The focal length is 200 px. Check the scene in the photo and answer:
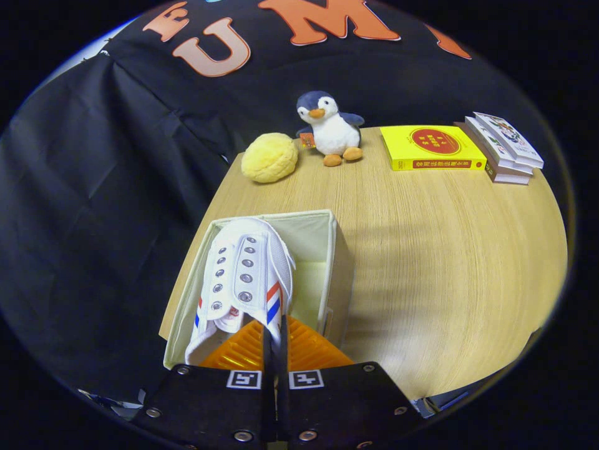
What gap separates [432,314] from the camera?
0.789 ft

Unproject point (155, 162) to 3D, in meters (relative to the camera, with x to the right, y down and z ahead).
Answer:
(-0.651, -0.342, 0.732)

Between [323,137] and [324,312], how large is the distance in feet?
1.48

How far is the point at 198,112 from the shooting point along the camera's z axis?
717 mm

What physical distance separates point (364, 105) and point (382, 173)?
1.038ft

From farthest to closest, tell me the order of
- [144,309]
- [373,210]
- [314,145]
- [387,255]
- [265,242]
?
[144,309], [314,145], [373,210], [387,255], [265,242]

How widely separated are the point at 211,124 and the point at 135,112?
15.79 inches

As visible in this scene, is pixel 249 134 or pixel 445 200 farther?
pixel 249 134

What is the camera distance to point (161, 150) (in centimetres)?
72.3

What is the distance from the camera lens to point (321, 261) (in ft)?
1.12

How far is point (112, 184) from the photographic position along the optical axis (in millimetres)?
556

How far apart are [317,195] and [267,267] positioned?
341 mm

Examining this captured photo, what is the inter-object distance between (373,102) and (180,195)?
93.3 cm

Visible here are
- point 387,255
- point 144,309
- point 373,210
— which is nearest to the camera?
point 387,255

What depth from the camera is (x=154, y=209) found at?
0.75 metres

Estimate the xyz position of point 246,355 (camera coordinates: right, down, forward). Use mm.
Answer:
(-25, 77, 82)

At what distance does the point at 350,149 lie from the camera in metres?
0.46

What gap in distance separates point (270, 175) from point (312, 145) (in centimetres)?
14.6

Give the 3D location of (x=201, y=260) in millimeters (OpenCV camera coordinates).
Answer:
(-129, 53, 246)

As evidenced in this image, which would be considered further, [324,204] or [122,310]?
[122,310]

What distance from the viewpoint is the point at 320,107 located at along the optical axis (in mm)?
395

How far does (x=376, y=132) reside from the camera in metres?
0.54

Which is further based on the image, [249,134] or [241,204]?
[249,134]
